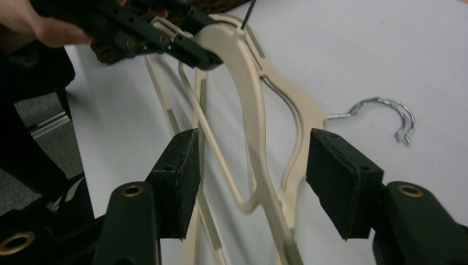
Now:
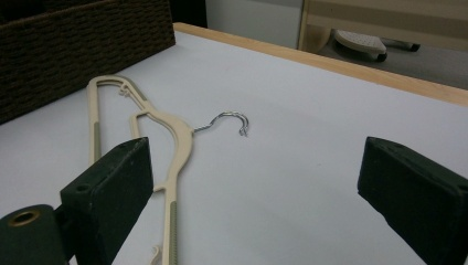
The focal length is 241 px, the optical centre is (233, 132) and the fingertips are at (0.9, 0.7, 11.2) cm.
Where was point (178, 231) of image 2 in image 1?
out of view
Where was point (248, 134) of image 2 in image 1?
[411, 142]
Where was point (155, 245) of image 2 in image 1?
out of view
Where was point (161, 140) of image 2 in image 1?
[279, 122]
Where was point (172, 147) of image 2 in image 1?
[293, 137]
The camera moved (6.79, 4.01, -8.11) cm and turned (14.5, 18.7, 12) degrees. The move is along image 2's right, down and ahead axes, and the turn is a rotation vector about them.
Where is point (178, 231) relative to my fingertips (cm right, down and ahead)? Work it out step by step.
Match in image 1: out of view, so can't triangulate
Depth by eye: about 23.0 cm
Right of the camera = (x - centre x) * depth / focal length = (178 - 233) * 23.0 / 241 = -5.2 cm
Down from the camera = (y - centre y) * depth / focal length = (231 - 132) * 23.0 / 241 = 9.4 cm
From the fingertips = (right, down, depth) - fingertips = (-5.2, 9.4, 23.0) - (0.9, 0.7, 11.2) = (-6.1, 8.7, 11.8) cm
If I closed now, would that point be between the fingertips? no
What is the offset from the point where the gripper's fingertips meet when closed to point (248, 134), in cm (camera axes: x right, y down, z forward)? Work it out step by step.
Match in image 1: (411, 142)
Lens distortion: small
With the camera's turn undone = (411, 142) rotated by (-14.5, -18.7, -12) degrees = (317, 173)
Disparity in x = 317 - 248 = 69 px
Pixels from centre = 317 - 233 = 84 px
Depth = (focal length * move right - pixels from centre * move ahead) / disparity = (241 * 6.79 - 84 * (-8.11)) / 69 = (1636.39 - (-681.24)) / 69 = 2317.63 / 69 = 33.6 cm
Right of the camera = (x - centre x) * depth / focal length = (248 - 233) * 33.6 / 241 = 2.1 cm
Down from the camera = (y - centre y) * depth / focal length = (134 - 132) * 33.6 / 241 = 0.3 cm
From the fingertips = (right, down, depth) - fingertips = (2.1, 0.3, 33.6) - (0.9, 0.7, 11.2) = (1.2, -0.4, 22.4) cm
If I closed now, would that point be between the fingertips? no
